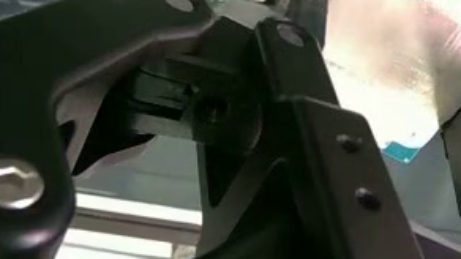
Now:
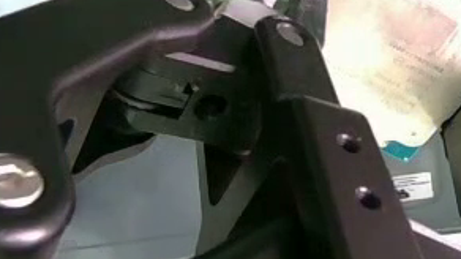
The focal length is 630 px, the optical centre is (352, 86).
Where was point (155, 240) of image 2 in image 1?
hidden
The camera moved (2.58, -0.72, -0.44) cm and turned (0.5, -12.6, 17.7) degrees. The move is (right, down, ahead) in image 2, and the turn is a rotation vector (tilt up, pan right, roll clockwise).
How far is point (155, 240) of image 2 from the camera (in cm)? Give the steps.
Same point in image 1: hidden, so can't triangulate
Depth by eye ≈ 27.0 cm
